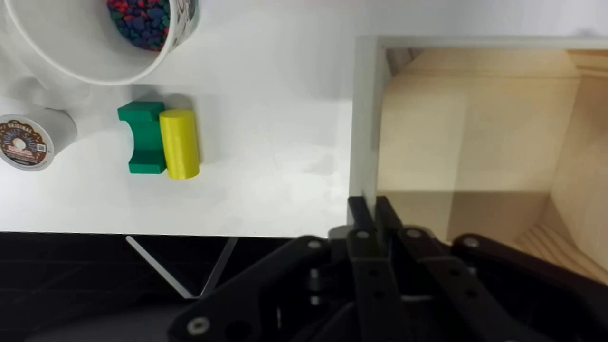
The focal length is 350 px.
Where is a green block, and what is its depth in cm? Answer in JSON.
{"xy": [147, 142], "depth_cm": 32.3}
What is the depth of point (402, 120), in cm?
20.8
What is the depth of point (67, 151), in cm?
34.0
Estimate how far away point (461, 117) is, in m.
0.209
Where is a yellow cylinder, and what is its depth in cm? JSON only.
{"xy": [179, 144], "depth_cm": 31.0}
